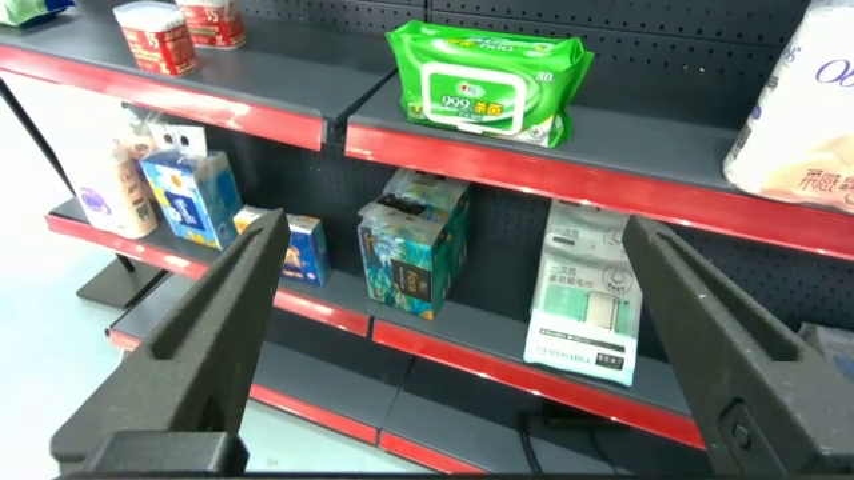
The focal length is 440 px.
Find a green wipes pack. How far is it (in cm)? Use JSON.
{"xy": [487, 80], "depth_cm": 45.0}
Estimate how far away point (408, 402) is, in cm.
103.1
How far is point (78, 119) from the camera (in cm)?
76.4
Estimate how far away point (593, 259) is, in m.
0.76
